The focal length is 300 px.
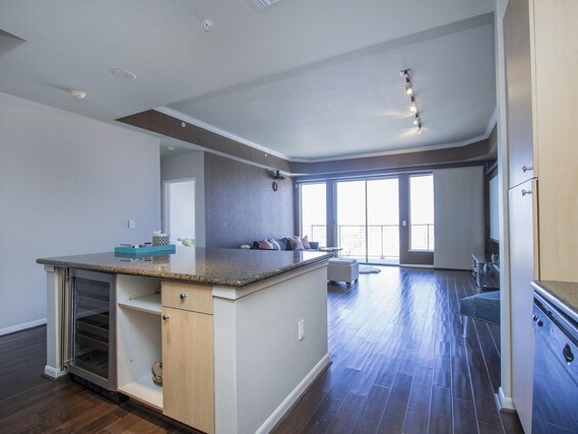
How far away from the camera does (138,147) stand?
432cm

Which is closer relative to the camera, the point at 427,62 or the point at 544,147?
the point at 544,147

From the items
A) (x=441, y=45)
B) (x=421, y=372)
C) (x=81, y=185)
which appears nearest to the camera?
(x=421, y=372)

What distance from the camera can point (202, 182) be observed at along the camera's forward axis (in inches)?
215

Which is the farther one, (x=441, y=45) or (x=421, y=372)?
(x=441, y=45)

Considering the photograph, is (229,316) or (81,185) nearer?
(229,316)

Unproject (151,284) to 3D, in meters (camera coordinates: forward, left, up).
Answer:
(2.11, 0.98, -0.48)

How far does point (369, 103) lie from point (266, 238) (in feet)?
13.1

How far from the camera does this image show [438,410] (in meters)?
1.86

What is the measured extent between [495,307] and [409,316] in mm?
1142

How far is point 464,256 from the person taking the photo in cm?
672

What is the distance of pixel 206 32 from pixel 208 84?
84cm

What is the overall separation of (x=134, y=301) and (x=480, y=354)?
2854 millimetres

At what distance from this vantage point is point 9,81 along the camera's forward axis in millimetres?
2812

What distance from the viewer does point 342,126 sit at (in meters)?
5.32

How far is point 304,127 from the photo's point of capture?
17.6 ft

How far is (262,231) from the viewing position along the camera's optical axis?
23.5ft

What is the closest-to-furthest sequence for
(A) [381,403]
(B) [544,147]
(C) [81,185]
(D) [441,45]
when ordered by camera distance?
(B) [544,147] → (A) [381,403] → (D) [441,45] → (C) [81,185]

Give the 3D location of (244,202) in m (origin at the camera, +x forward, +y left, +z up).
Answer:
(6.56, 0.99, 0.32)

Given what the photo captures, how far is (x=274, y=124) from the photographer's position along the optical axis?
518 centimetres

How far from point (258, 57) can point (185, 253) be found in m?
1.78

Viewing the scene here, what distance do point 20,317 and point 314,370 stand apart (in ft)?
10.7

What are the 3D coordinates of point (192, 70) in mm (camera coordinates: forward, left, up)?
(2711, 884, 1338)
